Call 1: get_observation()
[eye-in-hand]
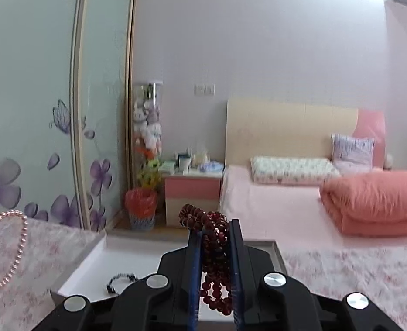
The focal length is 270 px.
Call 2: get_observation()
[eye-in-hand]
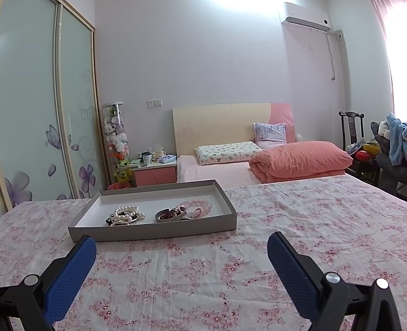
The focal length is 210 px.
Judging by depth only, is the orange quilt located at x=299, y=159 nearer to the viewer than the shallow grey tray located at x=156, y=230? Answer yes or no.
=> no
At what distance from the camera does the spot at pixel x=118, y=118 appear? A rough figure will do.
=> about 7 feet
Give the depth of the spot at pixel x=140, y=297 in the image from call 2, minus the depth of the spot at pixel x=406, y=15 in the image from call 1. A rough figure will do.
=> -5 feet
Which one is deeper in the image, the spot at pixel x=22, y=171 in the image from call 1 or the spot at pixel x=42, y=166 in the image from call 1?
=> the spot at pixel x=42, y=166 in the image from call 1
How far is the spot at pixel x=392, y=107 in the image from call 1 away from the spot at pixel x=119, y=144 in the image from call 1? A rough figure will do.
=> about 8 feet
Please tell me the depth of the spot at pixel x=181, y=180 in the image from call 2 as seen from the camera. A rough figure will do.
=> about 5 feet
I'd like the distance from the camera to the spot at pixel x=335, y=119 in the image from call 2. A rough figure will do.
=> about 9 feet
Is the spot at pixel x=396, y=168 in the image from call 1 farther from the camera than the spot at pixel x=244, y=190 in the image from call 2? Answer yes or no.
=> yes
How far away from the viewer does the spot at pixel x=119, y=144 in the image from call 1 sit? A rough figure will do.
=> about 7 feet
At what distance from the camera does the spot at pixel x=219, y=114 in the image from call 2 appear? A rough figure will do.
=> about 8 feet
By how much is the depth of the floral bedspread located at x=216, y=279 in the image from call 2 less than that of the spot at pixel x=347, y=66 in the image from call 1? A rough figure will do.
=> 6 feet
